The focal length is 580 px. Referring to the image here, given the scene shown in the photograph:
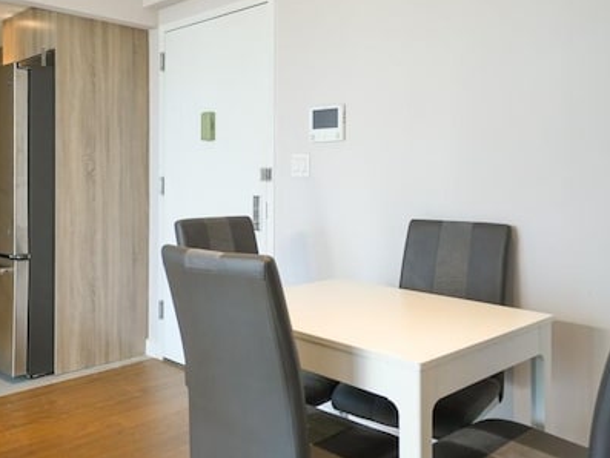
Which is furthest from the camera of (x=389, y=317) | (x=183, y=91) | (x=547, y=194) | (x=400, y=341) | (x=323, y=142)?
(x=183, y=91)

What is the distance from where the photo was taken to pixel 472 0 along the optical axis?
2.31m

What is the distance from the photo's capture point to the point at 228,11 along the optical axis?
3219 mm

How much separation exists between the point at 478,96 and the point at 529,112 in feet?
0.69

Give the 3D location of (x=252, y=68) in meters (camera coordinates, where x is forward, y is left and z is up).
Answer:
(3.12, 0.29, 0.88)

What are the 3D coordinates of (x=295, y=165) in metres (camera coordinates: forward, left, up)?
(2.96, 0.05, 0.33)

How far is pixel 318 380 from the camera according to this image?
2157 millimetres

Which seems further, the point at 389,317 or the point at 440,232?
the point at 440,232

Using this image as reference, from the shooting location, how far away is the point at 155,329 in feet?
12.7

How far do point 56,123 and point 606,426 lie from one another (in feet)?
10.2

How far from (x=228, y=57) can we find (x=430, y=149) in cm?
139

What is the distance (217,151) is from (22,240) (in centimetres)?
124

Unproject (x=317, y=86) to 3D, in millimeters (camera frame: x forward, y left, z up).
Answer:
(2836, -57, 699)

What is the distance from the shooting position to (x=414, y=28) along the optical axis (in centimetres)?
248

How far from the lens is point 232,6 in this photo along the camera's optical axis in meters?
3.19

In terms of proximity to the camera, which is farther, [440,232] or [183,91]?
[183,91]

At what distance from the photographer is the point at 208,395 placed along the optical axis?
151 centimetres

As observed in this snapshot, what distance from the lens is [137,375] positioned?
3489mm

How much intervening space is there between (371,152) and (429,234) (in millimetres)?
502

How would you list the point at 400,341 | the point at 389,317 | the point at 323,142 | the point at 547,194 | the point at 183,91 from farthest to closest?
the point at 183,91 > the point at 323,142 > the point at 547,194 > the point at 389,317 > the point at 400,341

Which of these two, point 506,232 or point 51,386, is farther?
point 51,386

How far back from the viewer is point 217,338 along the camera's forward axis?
55.8 inches

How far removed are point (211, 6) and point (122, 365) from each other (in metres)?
2.30
